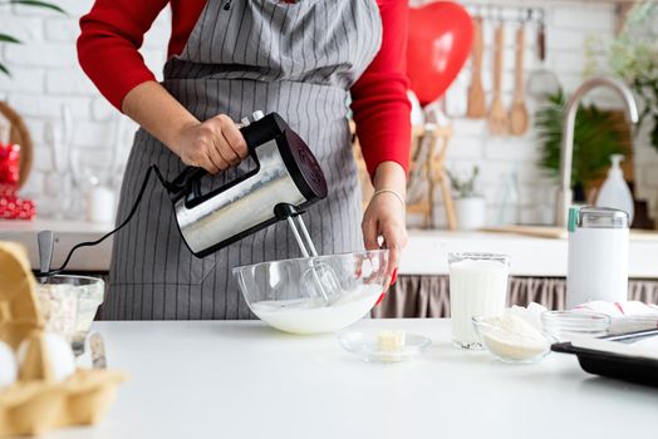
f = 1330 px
the surface at (206, 215) depth from viewpoint: 197 cm
farther from camera (the drinking glass near (475, 292) vs the hanging kitchen tool near (497, 103)): the hanging kitchen tool
the glass mixing bowl near (314, 290) depth estimate: 180 cm
